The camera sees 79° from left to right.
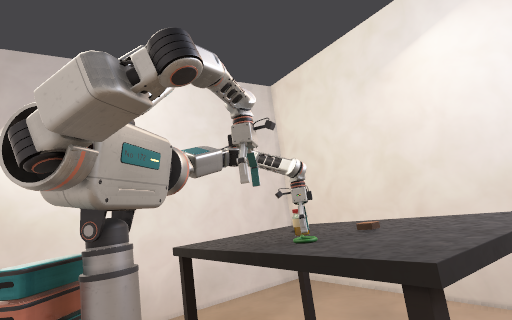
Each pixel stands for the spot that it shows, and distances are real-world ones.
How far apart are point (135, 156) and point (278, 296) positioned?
8.953 feet

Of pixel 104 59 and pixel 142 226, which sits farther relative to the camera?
pixel 142 226

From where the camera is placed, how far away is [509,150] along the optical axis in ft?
6.813

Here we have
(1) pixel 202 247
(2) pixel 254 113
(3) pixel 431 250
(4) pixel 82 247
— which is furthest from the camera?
(2) pixel 254 113

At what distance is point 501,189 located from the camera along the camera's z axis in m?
2.118

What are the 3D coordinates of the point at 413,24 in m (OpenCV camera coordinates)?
(1.326, -1.141, 2.597)

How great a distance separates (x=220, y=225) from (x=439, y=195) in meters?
2.135

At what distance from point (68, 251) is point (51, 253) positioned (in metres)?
0.120

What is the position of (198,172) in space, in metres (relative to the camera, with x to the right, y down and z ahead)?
(-0.245, 0.053, 1.313)

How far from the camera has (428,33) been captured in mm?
2497

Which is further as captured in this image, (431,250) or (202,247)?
(202,247)

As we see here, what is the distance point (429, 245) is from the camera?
0.799m

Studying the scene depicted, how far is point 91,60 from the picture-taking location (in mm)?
575

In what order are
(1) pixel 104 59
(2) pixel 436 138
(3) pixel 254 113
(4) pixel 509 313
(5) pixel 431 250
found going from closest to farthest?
(1) pixel 104 59 → (5) pixel 431 250 → (4) pixel 509 313 → (2) pixel 436 138 → (3) pixel 254 113

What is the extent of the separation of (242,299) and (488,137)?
264.3 centimetres

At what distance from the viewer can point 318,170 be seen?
354.4cm

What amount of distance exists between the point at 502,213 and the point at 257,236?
1.183 metres

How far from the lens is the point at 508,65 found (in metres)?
2.071

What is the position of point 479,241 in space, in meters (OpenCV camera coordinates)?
(0.551, 0.201, 0.760)

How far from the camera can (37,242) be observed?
2506 millimetres

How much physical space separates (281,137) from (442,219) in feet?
9.260

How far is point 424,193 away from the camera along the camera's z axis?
8.372 ft

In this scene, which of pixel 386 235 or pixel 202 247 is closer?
pixel 386 235
